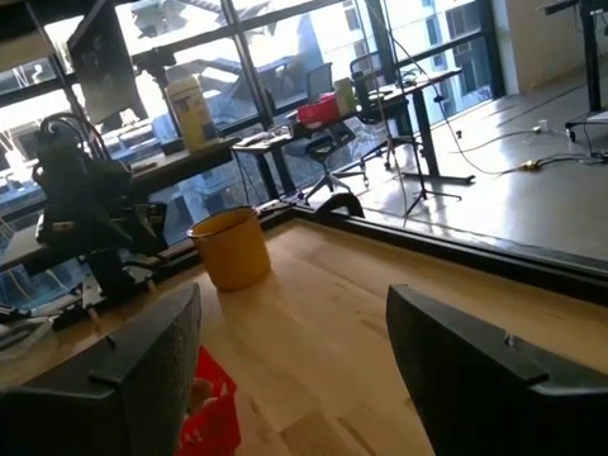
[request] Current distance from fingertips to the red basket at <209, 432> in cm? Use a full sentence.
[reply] The straight-line distance between the gripper tips and the red basket at <209, 432> is 24.6 centimeters.
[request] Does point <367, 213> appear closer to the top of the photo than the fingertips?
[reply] Yes.
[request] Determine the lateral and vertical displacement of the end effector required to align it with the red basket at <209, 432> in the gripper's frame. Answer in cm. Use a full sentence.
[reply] It's 4.8 centimeters left and 19.6 centimeters down in the gripper's frame.
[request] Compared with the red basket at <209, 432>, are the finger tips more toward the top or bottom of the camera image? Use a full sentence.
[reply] The finger tips are closer to the top edge than the red basket at <209, 432>.
